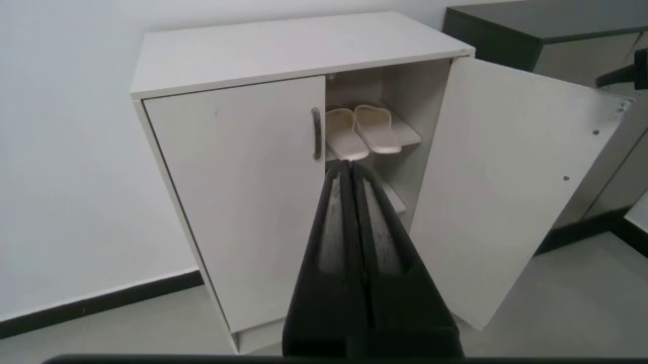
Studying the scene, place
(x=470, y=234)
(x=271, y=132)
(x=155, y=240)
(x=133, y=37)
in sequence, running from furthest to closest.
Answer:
(x=155, y=240) > (x=470, y=234) > (x=133, y=37) > (x=271, y=132)

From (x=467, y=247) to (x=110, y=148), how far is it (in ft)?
2.685

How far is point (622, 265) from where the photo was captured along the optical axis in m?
1.222

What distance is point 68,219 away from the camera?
79.2 cm

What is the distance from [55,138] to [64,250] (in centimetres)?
33.2

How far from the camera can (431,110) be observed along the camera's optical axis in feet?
2.142

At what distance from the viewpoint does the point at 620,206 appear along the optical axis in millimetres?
1235

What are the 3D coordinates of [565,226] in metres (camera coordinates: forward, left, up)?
(1.191, -0.872, -0.150)

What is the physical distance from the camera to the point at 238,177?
20.74 inches

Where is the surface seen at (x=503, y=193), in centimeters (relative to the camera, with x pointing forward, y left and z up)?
(64.1, -34.9, -1.6)

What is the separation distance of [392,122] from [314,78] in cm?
34.9

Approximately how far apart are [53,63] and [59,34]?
54 mm

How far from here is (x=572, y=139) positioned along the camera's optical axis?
530 mm

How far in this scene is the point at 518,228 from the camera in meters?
0.665

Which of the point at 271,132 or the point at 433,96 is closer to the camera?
the point at 271,132

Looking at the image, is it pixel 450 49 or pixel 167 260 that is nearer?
pixel 450 49

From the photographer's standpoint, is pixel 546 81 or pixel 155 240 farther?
pixel 155 240

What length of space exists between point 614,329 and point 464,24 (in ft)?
3.547

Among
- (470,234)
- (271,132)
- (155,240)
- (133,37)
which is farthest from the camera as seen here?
(155,240)

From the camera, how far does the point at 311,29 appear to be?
1.990 ft

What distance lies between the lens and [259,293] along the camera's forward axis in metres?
0.752

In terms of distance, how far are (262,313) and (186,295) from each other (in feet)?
1.189

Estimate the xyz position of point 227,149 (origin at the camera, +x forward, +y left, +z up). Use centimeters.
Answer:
(48.8, 14.0, 5.3)
